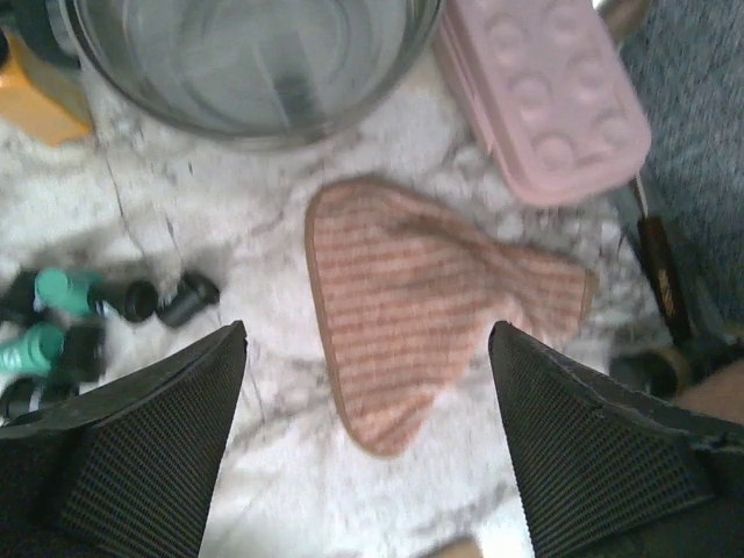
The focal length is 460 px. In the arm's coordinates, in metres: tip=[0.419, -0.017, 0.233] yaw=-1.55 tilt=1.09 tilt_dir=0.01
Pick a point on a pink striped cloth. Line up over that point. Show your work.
Pink striped cloth: at (407, 314)
Spot straight below the gripper: (364, 362)
Offset right in the picture ≈ 0.032 m
Offset up in the picture ≈ 0.033 m
Picture right, in the arm's axes = (cos(yaw), sin(yaw)) = (cos(-1.55), sin(-1.55)) = (0.021, -1.000)
Picture up, in the arm's axes = (-sin(yaw), cos(yaw)) = (1.000, 0.021)
Move = offset right * picture right + offset up * picture up = 0.032 * (0.021, -1.000) + 0.033 * (1.000, 0.021) = (0.034, -0.031) m
Target = tip + move = (0.419, -0.017) + (0.034, -0.031) = (0.453, -0.048) m
Length of the move = sqrt(0.034^2 + (-0.031)^2) = 0.046 m
Lined up before the move (within 0.02 m)? 0.046 >= 0.02, so no
